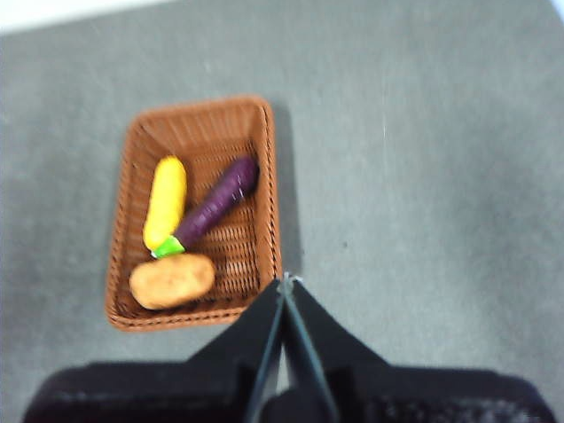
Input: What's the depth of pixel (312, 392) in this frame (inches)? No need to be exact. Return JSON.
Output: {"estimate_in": 3}
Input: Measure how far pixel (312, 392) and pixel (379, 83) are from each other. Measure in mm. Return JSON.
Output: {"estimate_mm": 561}
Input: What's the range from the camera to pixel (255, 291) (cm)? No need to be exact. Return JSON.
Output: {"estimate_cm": 48}
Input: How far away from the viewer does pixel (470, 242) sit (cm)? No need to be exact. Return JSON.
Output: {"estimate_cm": 47}
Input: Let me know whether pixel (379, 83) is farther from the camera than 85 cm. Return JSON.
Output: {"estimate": false}
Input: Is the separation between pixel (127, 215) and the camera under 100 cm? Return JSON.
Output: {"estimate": true}
